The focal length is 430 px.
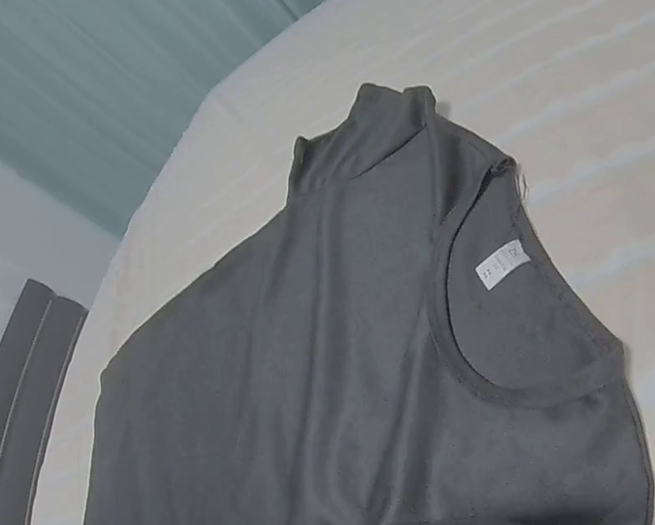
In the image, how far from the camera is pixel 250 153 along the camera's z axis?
0.73m

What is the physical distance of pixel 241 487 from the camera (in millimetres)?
291

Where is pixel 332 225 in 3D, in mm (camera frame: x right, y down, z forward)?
(4, -33, 400)

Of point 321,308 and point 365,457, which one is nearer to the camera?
point 365,457

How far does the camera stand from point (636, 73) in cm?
26.2

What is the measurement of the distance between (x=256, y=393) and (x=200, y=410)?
0.09 m

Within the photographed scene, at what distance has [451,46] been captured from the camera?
48.5 cm

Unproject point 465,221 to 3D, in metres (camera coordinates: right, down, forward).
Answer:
(0.091, -0.030, 0.287)

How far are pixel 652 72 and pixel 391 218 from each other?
0.23m

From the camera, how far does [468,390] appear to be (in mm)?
200

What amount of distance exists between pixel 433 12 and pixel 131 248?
0.77 meters

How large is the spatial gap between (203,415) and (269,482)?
0.13 meters

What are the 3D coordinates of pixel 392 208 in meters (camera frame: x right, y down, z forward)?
(0.050, -0.043, 0.352)

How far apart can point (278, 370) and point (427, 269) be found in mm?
135

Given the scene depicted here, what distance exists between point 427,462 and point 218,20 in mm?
1860

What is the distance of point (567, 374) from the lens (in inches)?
6.56

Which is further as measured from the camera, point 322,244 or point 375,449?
point 322,244

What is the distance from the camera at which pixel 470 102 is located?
38.0cm

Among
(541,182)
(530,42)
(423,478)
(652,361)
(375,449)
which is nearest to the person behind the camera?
(652,361)

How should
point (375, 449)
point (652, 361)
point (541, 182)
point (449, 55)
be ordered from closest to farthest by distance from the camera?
point (652, 361) < point (375, 449) < point (541, 182) < point (449, 55)

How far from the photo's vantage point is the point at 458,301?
251 millimetres

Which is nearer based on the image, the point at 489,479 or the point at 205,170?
the point at 489,479

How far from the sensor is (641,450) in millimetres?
130
